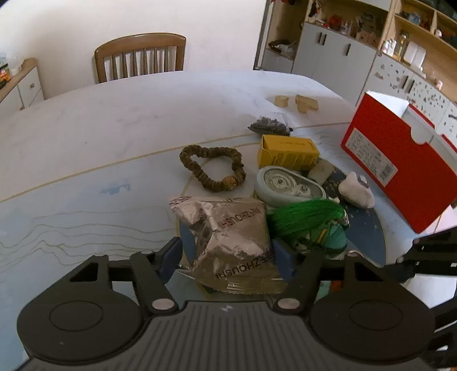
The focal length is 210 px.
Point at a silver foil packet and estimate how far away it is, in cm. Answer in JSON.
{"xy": [231, 240], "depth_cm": 13.4}
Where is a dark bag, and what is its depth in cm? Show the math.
Pixel: (268, 125)
Edge pixels: (249, 125), (287, 126)
Size in the image = √((287 − 249)² + (126 − 125)²) = 38 px
Physical size ≈ 5.3 cm
Distance from the camera = focal length × physical size / size in the image = 210 × 5.3 / 38 = 29.3 cm
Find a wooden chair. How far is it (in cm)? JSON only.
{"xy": [141, 42], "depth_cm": 77.3}
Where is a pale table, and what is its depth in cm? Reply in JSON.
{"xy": [114, 128], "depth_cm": 27.6}
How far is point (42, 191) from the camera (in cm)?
18.7
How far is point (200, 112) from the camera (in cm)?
32.7
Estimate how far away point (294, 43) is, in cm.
218.6
